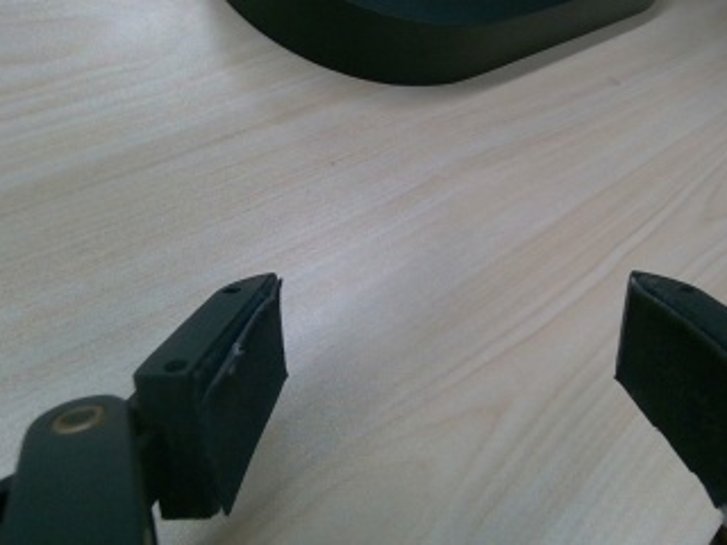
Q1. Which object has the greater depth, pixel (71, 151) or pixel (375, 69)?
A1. Pixel (375, 69).

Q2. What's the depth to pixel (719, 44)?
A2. 11.0 inches.

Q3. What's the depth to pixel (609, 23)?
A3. 10.1 inches.

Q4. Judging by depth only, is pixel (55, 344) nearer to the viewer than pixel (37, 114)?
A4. Yes.

